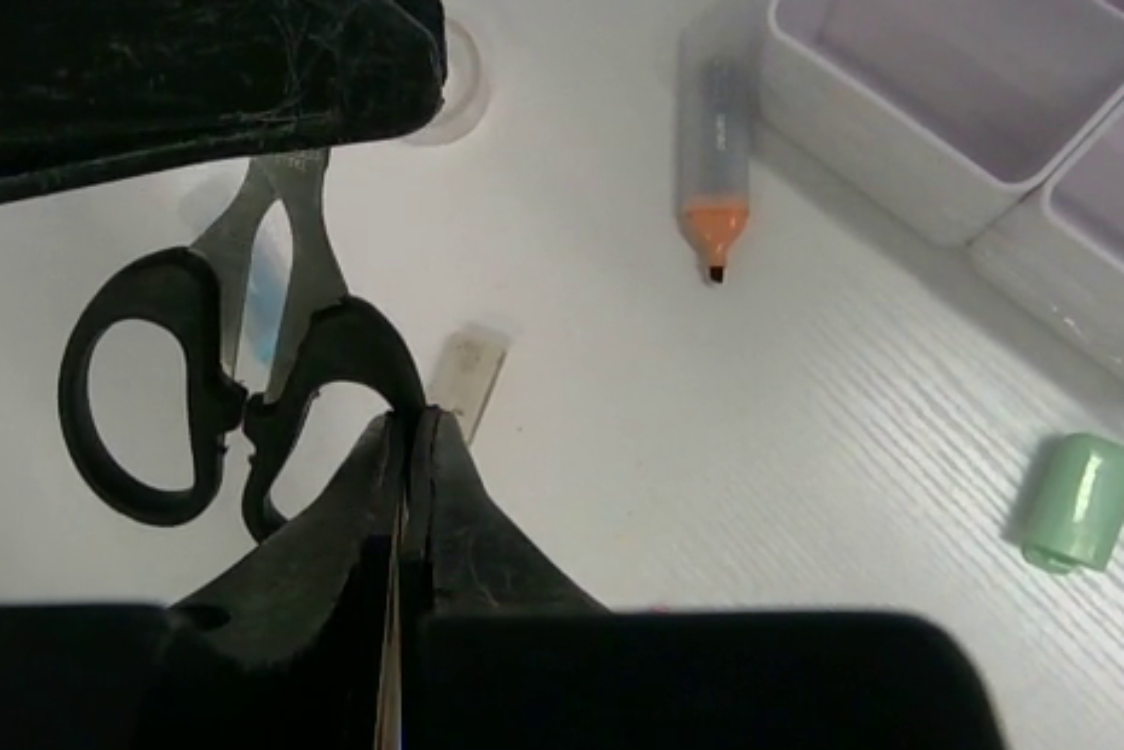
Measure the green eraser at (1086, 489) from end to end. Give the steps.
True span ≈ 4.4 cm
Edges: (1057, 571), (1105, 439)
Apparent span = sqrt((1105 - 1057)^2 + (571 - 439)^2) = 140 px
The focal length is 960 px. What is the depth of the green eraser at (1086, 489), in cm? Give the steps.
Depth = focal length * true span / apparent span = 960 * 4.4 / 140 = 30.2 cm
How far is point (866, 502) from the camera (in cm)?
32.4
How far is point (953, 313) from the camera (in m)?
0.33
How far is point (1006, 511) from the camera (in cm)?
31.3
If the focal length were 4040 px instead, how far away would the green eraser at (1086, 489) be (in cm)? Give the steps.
Depth = focal length * true span / apparent span = 4040 * 4.4 / 140 = 127.0 cm
